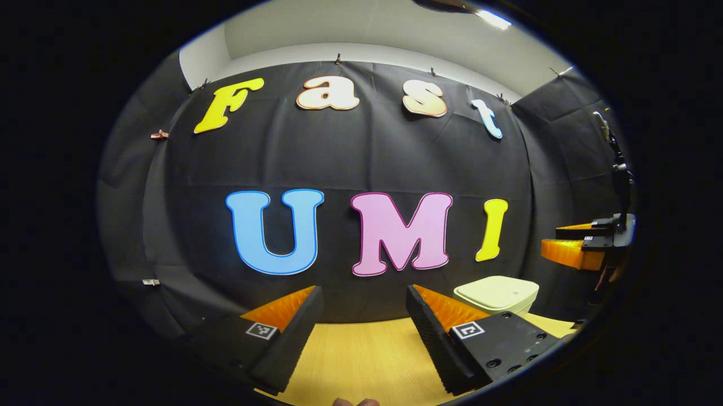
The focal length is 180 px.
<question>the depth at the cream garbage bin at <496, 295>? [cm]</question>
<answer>around 30.9 cm</answer>
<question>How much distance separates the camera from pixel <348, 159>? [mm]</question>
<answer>around 552 mm</answer>
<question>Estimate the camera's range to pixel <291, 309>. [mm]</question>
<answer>around 96 mm</answer>
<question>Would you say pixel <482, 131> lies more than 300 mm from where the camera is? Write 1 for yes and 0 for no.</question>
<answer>1</answer>
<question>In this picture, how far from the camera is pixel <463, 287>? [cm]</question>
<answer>around 41.5 cm</answer>
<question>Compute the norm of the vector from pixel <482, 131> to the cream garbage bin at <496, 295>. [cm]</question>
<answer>around 74.5 cm</answer>
